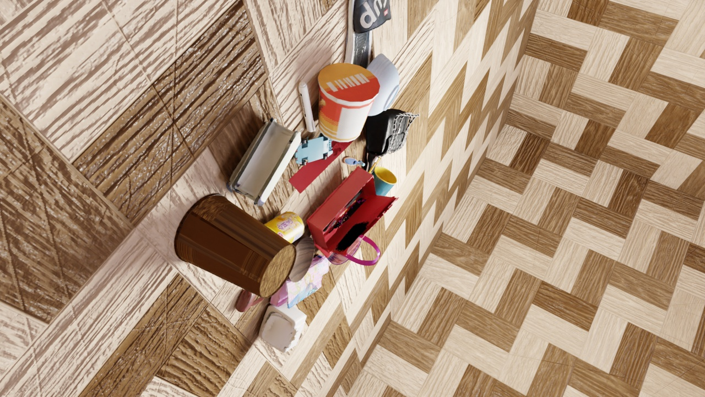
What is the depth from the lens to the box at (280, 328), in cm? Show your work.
Edge pixels: (295, 306), (278, 350)
Physical size across the view ≈ 11.9 cm
Apparent size = sqrt((295 - 278)^2 + (350 - 306)^2) = 47 px
Focal length ≈ 510 px
Depth = focal length * physical size / apparent size = 510 * 11.9 / 47 = 129.1 cm
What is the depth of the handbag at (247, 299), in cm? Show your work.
Edge pixels: (240, 292), (261, 301)
Physical size across the view ≈ 5.4 cm
Apparent size = sqrt((261 - 240)^2 + (301 - 292)^2) = 23 px
Depth = focal length * physical size / apparent size = 510 * 5.4 / 23 = 119.7 cm
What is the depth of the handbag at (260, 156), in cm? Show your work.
Edge pixels: (286, 127), (244, 195)
Physical size across the view ≈ 14.8 cm
Apparent size = sqrt((286 - 244)^2 + (195 - 127)^2) = 80 px
Depth = focal length * physical size / apparent size = 510 * 14.8 / 80 = 94.3 cm
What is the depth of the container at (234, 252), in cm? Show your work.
Edge pixels: (182, 219), (291, 269)
Physical size across the view ≈ 20.5 cm
Apparent size = sqrt((291 - 182)^2 + (269 - 219)^2) = 120 px
Depth = focal length * physical size / apparent size = 510 * 20.5 / 120 = 87.1 cm
